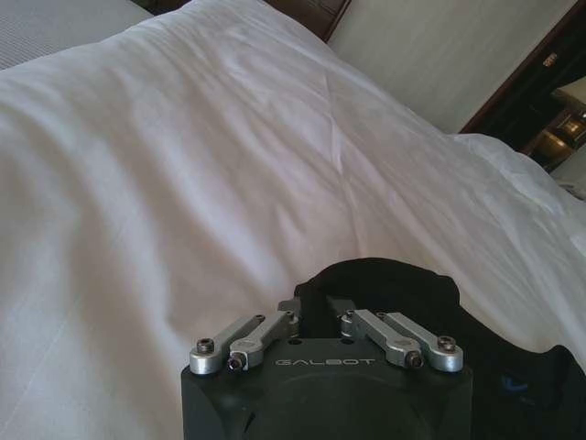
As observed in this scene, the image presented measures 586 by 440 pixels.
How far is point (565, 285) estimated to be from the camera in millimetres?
580

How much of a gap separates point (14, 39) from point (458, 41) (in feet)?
10.437

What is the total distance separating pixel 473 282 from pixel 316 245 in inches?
9.12

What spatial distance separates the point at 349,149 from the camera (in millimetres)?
482

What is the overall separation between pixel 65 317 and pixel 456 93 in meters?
3.575

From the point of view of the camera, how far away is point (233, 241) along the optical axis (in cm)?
23.7

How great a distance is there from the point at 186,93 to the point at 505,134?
11.482 feet

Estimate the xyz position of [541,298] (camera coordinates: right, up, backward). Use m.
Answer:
(0.343, -0.101, -0.499)

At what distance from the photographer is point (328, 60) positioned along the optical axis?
923 millimetres

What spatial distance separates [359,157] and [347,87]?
1.282ft

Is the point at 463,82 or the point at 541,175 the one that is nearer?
the point at 541,175

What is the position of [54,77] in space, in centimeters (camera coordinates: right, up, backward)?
(-17.8, 10.9, -26.4)

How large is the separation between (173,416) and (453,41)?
346.6 centimetres

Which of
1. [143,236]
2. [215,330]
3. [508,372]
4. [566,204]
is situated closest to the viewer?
[215,330]

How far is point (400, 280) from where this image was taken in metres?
0.263

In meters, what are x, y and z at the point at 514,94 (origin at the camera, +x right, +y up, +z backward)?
(1.856, 1.107, -3.040)

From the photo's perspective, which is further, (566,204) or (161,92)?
(566,204)

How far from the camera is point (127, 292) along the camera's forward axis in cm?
17.1

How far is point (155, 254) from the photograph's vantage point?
0.644ft

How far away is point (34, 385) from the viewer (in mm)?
125

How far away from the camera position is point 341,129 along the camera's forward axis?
52.5 cm

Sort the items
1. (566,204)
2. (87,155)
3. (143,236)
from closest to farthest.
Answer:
(143,236)
(87,155)
(566,204)

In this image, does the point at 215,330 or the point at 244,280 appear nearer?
the point at 215,330
